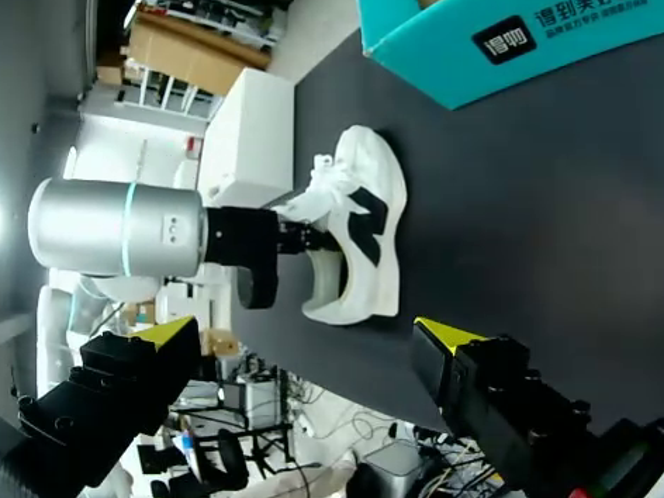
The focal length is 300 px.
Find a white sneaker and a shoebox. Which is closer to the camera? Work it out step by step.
White sneaker: pixel (353, 199), depth: about 38.8 cm
Shoebox: pixel (504, 20), depth: about 17.6 cm
Depths: 17.6 < 38.8
Closer to the camera: shoebox
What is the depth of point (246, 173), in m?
0.612
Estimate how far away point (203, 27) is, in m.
2.828
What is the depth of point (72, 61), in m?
3.039
